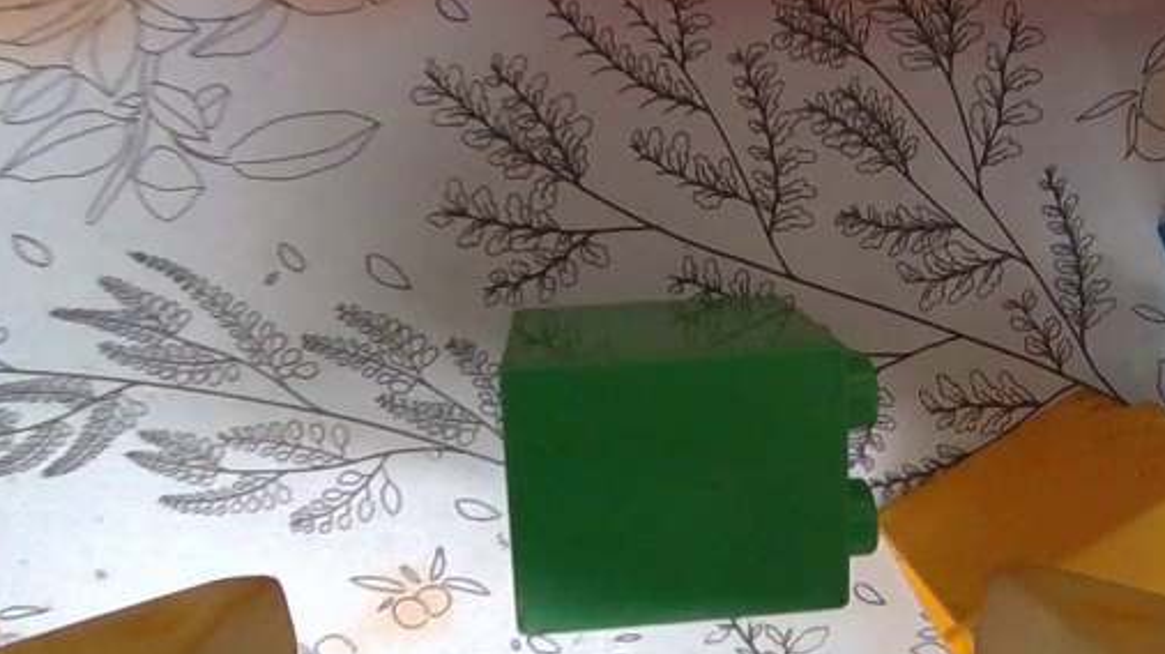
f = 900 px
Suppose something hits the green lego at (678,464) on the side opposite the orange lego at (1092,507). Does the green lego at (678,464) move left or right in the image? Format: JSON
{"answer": "right"}
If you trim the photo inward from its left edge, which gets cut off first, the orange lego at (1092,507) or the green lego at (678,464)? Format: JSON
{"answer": "the green lego"}
